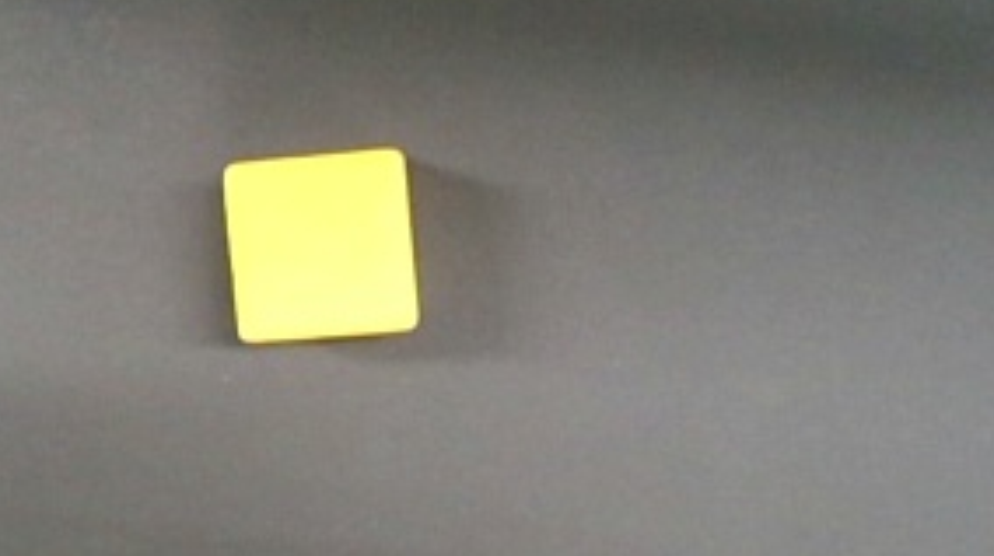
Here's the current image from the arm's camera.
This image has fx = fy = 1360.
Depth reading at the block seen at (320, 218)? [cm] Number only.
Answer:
37.3
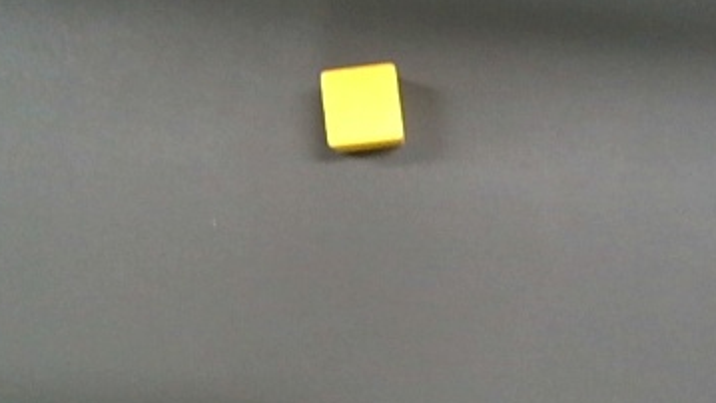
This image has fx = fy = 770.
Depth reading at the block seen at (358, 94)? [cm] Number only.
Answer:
50.7
